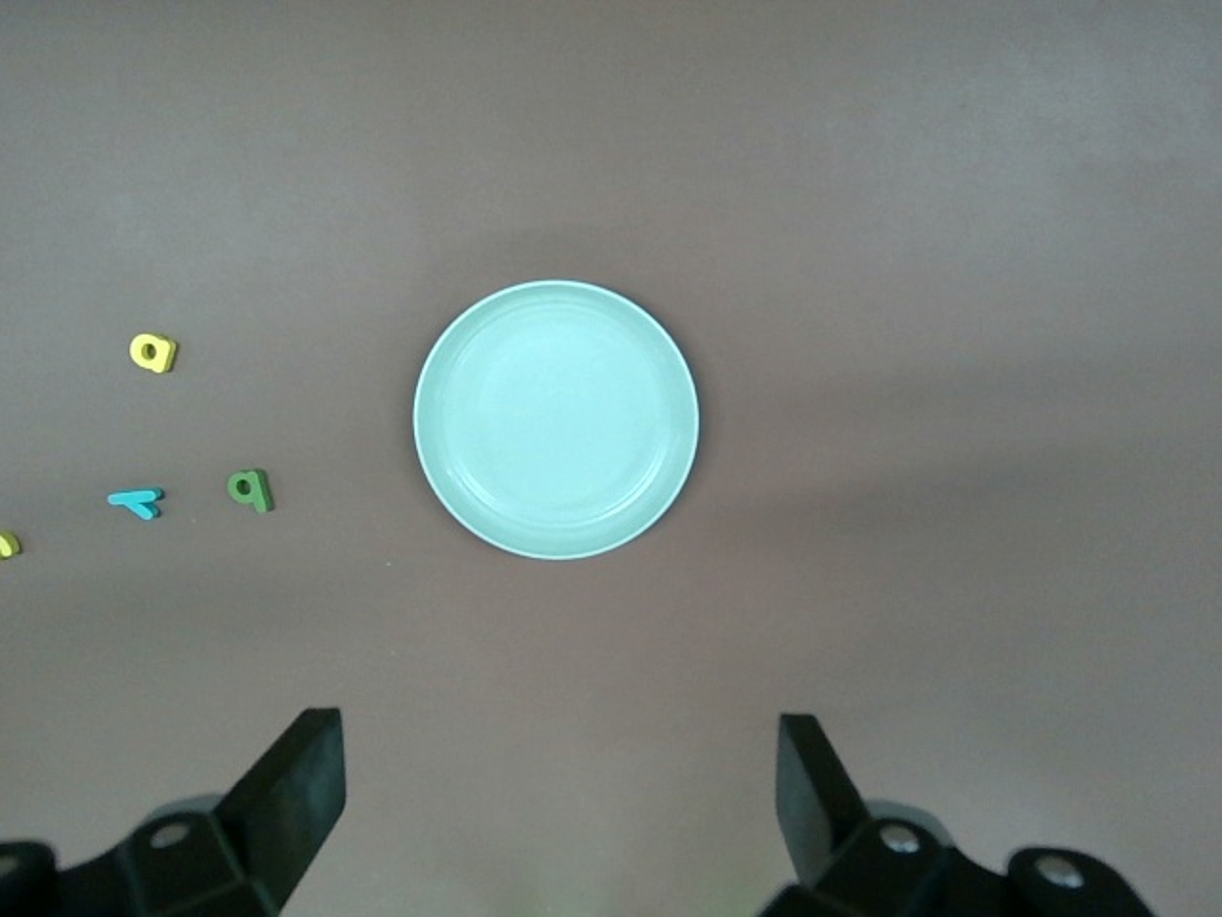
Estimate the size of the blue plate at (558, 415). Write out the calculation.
Actual size: about 19.8 cm
Edges: (415, 420), (697, 420)
Size in the image = 697 - 415 = 282 px
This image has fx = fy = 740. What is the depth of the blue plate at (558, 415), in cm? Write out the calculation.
Distance from the camera = focal length * actual size / size in the image = 740 * 19.8 / 282 = 52.0 cm
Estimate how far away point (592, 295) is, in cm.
50.1
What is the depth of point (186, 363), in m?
0.52
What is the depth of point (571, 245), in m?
0.51
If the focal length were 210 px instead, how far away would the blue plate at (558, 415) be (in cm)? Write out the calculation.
Distance from the camera = focal length * actual size / size in the image = 210 * 19.8 / 282 = 14.7 cm
